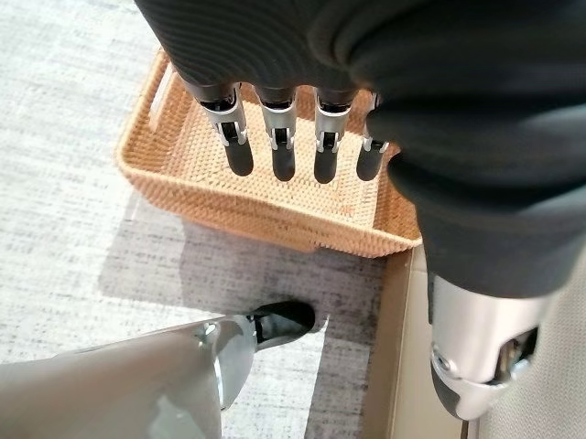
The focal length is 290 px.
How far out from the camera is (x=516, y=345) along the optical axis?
72 mm

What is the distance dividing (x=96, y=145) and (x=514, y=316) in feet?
2.226

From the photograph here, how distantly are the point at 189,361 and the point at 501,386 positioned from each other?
0.486ft

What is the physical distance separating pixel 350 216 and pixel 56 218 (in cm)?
51.1

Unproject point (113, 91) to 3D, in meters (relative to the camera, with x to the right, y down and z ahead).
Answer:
(-0.376, -0.297, 0.584)

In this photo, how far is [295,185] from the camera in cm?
48.0

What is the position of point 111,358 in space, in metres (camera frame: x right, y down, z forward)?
(-0.076, 0.050, 0.118)

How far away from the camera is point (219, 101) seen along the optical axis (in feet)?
0.385

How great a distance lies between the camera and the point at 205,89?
102 mm

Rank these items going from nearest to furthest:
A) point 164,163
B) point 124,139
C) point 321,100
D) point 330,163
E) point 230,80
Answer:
point 230,80 → point 321,100 → point 330,163 → point 124,139 → point 164,163

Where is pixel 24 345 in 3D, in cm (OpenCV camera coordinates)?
(-42.9, 17.0, 44.7)

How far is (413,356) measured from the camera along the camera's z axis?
1.107ft

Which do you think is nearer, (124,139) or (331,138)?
(331,138)

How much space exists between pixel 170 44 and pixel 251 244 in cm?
47.7

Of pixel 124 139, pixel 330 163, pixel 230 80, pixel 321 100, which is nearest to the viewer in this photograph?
pixel 230 80

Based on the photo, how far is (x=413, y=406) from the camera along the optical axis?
1.043ft

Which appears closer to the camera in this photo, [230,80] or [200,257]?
[230,80]

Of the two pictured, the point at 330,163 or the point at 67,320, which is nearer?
the point at 330,163

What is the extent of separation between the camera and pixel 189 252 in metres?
0.527

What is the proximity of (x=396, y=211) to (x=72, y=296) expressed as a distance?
0.551 m

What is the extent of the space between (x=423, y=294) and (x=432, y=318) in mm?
301

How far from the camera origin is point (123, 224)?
0.520 metres

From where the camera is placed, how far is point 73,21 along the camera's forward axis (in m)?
0.607
